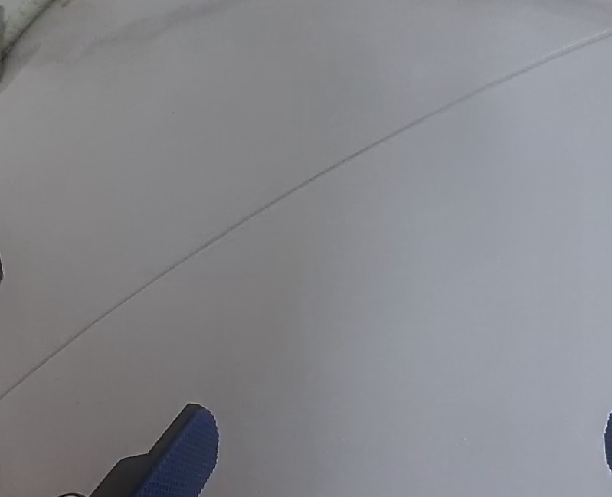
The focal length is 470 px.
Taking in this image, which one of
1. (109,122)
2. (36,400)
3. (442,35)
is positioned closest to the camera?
(442,35)

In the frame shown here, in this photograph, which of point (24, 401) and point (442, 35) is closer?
point (442, 35)

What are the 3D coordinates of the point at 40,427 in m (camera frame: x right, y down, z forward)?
(-0.179, 0.109, 0.256)

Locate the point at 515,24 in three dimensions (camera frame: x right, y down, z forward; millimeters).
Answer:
(110, -129, 225)

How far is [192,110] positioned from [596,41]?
245mm

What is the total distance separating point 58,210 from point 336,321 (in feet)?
0.789

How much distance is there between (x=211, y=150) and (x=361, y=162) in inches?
3.79

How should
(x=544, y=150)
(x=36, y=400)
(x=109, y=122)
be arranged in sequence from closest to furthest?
(x=544, y=150) < (x=36, y=400) < (x=109, y=122)

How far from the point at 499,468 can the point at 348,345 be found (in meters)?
0.080

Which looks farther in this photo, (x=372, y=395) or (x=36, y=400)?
(x=36, y=400)

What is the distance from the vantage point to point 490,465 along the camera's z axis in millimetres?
155

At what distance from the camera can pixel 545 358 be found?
0.528 feet

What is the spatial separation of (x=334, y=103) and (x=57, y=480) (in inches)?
10.89

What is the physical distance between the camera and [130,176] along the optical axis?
294 millimetres

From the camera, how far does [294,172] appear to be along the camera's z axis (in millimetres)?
240

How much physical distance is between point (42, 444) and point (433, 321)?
25.4 centimetres

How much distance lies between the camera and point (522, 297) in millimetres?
173

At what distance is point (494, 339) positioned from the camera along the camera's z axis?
0.172m

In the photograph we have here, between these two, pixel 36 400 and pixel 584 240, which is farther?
pixel 36 400

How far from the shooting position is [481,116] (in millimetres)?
211

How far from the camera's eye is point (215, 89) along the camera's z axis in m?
0.293

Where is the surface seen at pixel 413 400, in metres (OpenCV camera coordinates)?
(0.041, 0.060, 0.176)

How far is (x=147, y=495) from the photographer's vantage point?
0.082m
